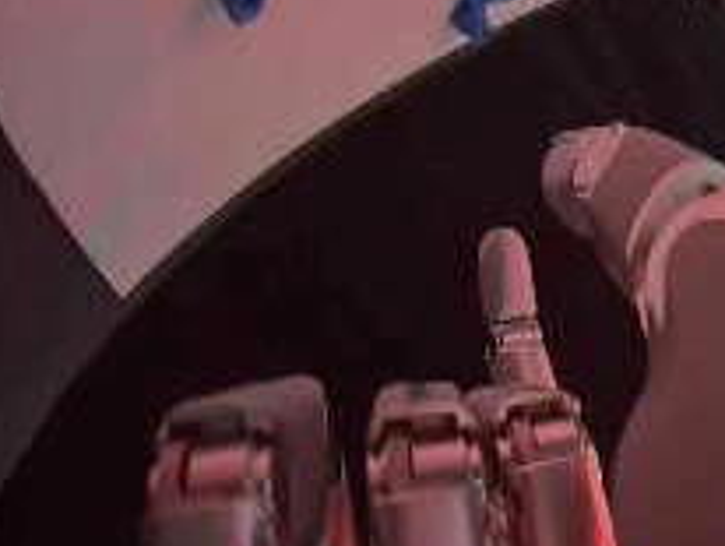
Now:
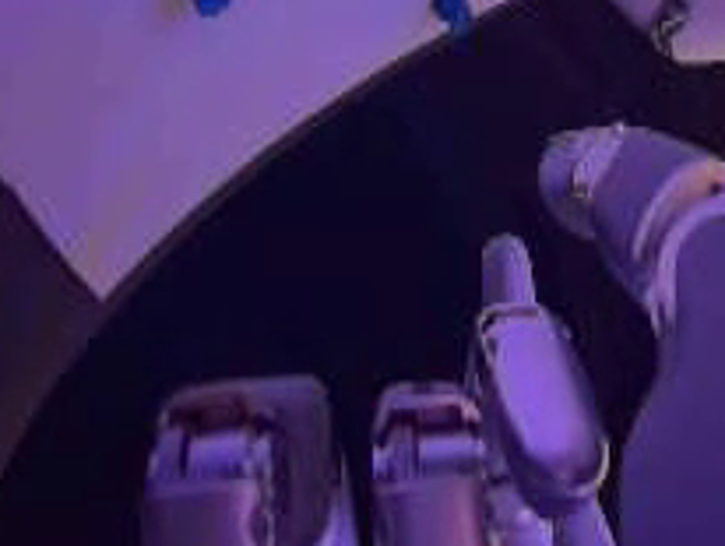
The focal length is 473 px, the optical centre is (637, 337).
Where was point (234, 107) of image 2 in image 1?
[262, 109]
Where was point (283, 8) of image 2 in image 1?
[313, 16]
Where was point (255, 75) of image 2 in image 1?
[284, 79]
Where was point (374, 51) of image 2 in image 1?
[398, 59]
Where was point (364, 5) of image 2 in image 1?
[390, 15]
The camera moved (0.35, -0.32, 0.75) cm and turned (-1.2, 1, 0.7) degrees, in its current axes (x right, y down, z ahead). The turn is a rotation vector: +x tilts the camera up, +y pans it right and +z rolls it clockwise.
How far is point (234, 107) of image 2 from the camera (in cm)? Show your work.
Same point in image 1: (262, 109)
Lens distortion: too large to triangulate
Depth: about 15.9 cm
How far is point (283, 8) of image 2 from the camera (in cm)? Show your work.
Same point in image 1: (313, 16)
Lens distortion: too large to triangulate
Depth: about 14.5 cm
